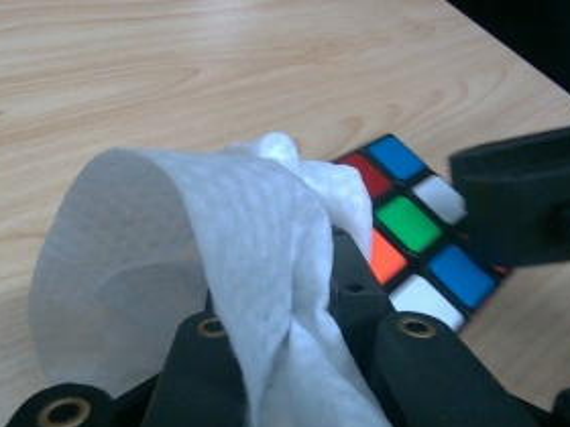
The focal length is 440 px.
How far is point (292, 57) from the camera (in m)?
0.261
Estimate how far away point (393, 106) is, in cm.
26.1
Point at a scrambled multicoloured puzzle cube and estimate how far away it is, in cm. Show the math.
Location: (436, 281)
Endpoints: (364, 146), (467, 317)
Span in pixels = sqrt((467 - 364)^2 + (317 - 146)^2) = 200 px
Physical span: about 5.5 cm
Distance = focal length * physical span / span in pixels = 440 * 5.5 / 200 = 12.1 cm
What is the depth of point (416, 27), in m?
0.338
